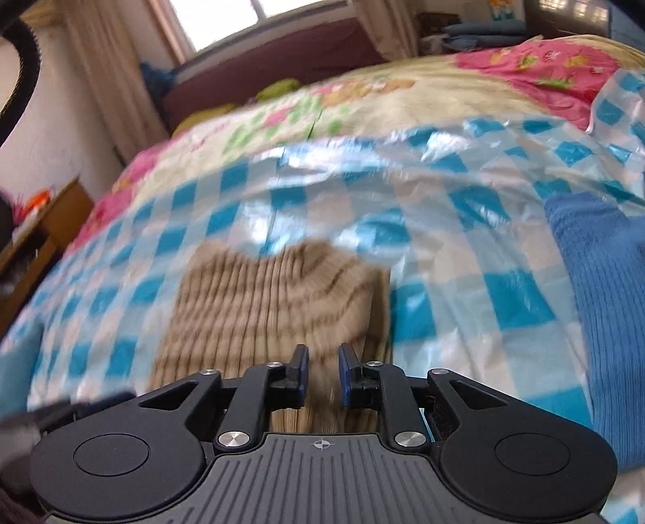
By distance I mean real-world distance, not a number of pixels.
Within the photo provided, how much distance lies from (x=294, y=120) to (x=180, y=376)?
687 millimetres

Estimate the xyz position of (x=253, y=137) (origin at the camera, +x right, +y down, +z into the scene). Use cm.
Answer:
(-17.9, -36.3, 70.2)

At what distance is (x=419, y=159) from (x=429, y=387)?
0.383m

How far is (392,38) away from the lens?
1.416 meters

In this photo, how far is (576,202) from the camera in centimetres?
20.6

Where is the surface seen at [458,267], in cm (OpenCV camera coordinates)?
(12.0, -1.0, 24.7)

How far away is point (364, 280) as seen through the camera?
0.724ft

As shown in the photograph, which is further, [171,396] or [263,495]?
[171,396]

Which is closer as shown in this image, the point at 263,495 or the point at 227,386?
the point at 263,495

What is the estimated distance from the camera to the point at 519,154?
316 mm

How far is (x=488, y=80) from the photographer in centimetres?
55.0

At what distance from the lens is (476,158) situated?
336 mm

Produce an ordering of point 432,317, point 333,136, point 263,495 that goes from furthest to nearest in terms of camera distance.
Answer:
1. point 333,136
2. point 432,317
3. point 263,495

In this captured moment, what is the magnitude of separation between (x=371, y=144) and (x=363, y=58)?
1690 millimetres

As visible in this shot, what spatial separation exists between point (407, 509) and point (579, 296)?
238mm

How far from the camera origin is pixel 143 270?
43.4 cm

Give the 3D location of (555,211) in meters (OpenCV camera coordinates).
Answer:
(0.223, -0.064, 0.220)

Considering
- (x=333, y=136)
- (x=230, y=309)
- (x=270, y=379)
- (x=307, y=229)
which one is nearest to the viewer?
(x=270, y=379)

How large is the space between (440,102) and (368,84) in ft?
1.105

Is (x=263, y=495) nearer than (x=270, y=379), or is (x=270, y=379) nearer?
(x=263, y=495)

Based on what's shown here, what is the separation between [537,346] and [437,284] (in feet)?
0.327

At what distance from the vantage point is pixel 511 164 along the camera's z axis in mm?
301

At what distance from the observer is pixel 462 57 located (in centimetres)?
77.8
